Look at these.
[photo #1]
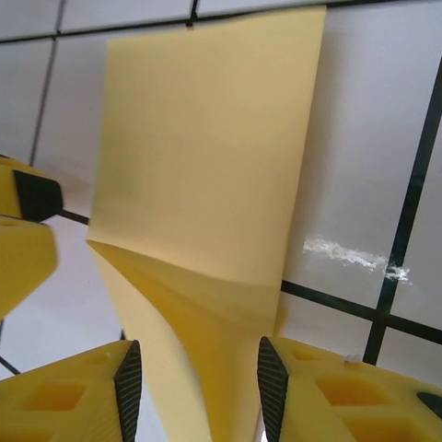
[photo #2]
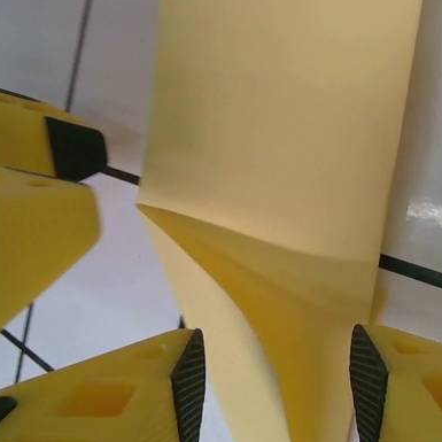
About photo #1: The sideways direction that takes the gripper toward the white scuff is right.
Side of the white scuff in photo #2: right.
